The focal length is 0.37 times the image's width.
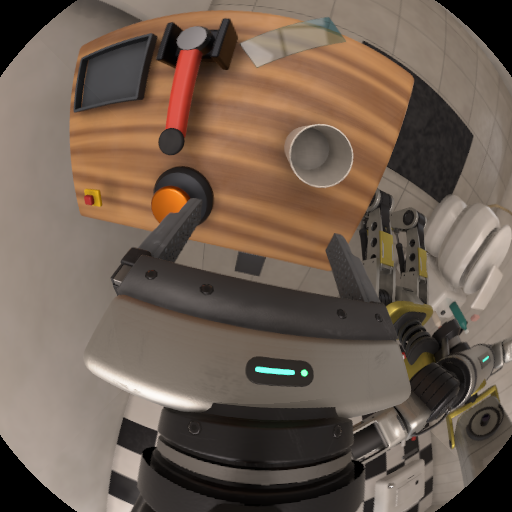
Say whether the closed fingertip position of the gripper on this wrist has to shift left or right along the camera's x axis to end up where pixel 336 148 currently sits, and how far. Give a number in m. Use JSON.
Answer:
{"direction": "right", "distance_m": 0.091}

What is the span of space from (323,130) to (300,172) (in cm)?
6.4

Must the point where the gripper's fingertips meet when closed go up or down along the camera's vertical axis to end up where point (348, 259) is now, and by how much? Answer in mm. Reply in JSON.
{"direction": "down", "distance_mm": 27}

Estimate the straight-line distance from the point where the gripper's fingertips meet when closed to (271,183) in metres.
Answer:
0.144

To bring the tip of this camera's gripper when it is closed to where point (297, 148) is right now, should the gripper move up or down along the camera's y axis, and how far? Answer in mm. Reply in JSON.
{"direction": "up", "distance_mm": 124}

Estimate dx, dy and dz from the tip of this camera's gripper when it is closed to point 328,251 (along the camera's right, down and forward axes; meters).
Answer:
(0.052, 0.021, 0.002)

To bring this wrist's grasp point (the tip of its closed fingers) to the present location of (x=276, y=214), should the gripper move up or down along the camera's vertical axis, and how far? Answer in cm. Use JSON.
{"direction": "up", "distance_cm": 4.2}

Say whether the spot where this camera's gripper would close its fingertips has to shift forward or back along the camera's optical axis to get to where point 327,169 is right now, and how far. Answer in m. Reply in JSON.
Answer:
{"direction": "forward", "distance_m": 0.064}

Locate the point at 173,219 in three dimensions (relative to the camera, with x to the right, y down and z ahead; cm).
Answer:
(-5.1, -2.3, 10.8)

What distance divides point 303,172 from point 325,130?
6.4cm

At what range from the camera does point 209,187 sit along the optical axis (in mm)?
268

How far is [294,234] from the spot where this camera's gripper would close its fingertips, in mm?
178

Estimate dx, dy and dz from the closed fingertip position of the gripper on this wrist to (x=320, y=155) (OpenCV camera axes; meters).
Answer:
(0.082, -0.118, 0.080)

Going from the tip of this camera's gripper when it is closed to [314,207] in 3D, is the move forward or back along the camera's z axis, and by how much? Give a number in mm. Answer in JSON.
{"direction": "forward", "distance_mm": 134}

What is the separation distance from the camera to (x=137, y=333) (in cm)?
4.1

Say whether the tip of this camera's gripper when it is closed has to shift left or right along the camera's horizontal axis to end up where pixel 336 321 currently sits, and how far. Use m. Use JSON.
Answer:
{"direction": "right", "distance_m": 0.019}

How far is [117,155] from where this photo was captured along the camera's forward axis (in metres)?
0.236

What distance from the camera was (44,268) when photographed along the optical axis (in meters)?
0.320

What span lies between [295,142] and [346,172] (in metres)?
0.095

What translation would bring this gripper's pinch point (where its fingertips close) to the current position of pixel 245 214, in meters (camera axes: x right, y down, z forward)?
(-0.027, -0.043, 0.152)
